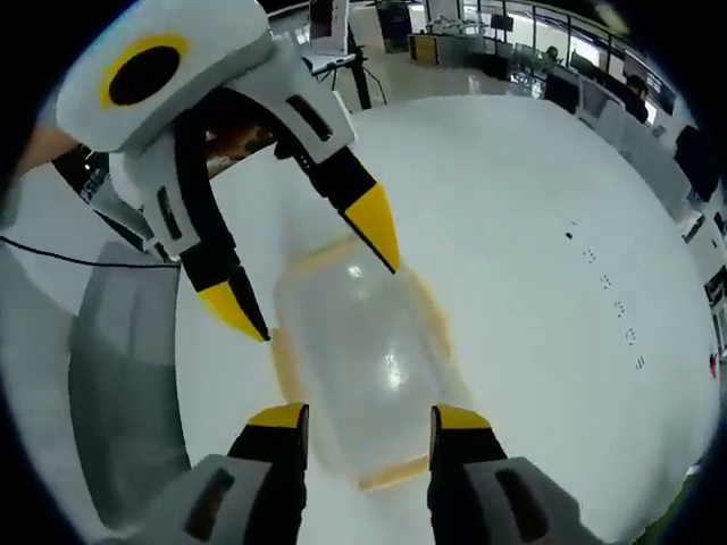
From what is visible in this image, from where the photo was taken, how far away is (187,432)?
0.211 metres

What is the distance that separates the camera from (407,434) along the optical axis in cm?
18.6

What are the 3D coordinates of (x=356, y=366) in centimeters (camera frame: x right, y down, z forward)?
(-0.8, 7.3, 22.2)

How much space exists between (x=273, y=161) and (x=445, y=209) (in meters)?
0.364

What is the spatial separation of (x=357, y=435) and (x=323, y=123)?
0.764 ft

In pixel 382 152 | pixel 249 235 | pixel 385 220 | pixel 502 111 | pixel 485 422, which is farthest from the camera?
pixel 502 111

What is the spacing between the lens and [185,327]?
0.282 metres

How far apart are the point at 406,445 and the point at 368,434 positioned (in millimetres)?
36

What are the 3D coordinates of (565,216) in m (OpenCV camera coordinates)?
(0.295, -0.108, 0.248)

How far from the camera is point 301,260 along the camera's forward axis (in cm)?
28.9

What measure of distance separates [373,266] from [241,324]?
0.570ft

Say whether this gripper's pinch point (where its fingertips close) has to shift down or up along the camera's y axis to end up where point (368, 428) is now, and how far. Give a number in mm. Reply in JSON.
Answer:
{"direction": "down", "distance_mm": 72}

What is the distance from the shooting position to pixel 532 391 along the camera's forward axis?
6.92 inches

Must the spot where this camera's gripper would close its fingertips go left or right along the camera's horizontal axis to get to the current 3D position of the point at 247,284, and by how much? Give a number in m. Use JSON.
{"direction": "left", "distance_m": 0.075}

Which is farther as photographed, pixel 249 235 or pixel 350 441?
pixel 249 235

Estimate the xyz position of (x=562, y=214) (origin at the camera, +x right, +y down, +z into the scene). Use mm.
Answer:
(293, -112, 251)

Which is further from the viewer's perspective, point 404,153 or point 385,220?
point 404,153

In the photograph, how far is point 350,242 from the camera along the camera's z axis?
0.287 m

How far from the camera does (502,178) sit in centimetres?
29.5

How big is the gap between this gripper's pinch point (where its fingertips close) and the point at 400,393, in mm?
88

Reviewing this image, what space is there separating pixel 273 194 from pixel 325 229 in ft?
0.486

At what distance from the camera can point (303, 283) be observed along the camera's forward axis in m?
0.273

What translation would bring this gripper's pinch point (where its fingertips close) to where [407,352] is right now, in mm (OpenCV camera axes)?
(29, 4, 91)

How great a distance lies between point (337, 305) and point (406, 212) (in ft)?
0.481

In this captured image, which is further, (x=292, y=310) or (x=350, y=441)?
(x=292, y=310)

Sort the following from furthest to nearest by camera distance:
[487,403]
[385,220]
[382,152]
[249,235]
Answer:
1. [382,152]
2. [249,235]
3. [487,403]
4. [385,220]

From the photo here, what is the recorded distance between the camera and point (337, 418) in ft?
0.665
